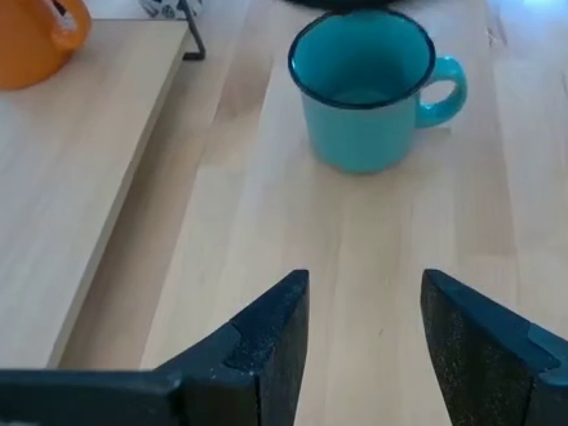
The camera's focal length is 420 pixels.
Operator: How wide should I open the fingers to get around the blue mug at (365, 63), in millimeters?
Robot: 119 millimeters
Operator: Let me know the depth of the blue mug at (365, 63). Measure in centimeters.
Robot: 38.2 centimeters
